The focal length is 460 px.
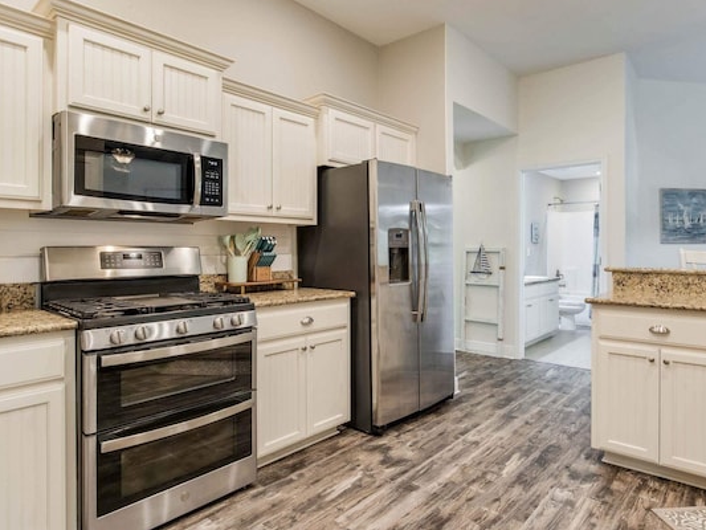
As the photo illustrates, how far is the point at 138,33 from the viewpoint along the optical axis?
2.29 m

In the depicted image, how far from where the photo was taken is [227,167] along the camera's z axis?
102 inches

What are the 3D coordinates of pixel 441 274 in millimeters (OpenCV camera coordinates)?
(677, 75, 3477)

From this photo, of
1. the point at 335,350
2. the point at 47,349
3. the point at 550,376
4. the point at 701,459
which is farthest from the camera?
the point at 550,376

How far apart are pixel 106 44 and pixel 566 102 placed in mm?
4154

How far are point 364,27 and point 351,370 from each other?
2.86 meters

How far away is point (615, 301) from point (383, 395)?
151cm

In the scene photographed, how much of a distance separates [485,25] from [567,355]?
139 inches

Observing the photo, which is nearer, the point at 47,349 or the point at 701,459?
the point at 47,349

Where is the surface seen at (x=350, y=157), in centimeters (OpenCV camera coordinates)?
(-1, -80, 343)

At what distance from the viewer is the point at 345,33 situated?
399cm

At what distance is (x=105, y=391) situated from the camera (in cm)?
189

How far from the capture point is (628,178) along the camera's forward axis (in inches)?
170

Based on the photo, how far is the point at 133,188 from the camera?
7.49 feet

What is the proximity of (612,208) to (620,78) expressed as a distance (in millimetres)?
1241

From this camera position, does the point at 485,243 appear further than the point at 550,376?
Yes

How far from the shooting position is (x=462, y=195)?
544 centimetres

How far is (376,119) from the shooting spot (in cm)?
364

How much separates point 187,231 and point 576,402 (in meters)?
3.14

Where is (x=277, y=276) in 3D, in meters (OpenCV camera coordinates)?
(-0.53, 0.08, 3.35)

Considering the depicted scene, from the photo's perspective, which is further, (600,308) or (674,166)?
(674,166)

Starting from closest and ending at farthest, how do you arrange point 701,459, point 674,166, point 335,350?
point 701,459 < point 335,350 < point 674,166

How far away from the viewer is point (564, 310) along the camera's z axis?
636 cm
